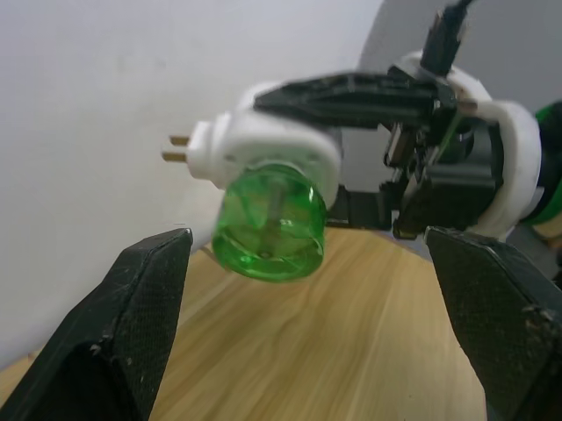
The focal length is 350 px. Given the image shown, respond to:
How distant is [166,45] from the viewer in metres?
0.24

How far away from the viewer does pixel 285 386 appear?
0.25 m

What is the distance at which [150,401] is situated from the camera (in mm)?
69

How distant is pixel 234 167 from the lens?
144 mm

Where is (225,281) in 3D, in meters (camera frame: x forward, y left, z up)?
(0.334, 0.052, -0.069)

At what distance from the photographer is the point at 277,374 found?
0.25 m

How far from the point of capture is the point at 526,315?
0.203 feet

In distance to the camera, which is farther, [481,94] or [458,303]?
[481,94]

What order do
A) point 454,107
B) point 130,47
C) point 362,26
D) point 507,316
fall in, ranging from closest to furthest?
point 507,316 → point 454,107 → point 130,47 → point 362,26

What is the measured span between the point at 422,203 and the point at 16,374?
25.8cm

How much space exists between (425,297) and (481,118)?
29.4 cm

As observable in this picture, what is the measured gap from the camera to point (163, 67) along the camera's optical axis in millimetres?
246

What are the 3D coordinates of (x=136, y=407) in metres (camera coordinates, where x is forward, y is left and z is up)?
(0.064, 0.027, -0.037)

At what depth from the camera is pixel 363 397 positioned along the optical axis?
0.829 feet

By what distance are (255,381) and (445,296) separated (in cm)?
19.0

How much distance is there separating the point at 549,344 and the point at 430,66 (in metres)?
0.15

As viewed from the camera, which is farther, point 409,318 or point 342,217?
point 409,318

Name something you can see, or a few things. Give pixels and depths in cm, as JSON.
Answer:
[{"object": "mosquito repellent heater", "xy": [264, 145], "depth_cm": 13.6}]
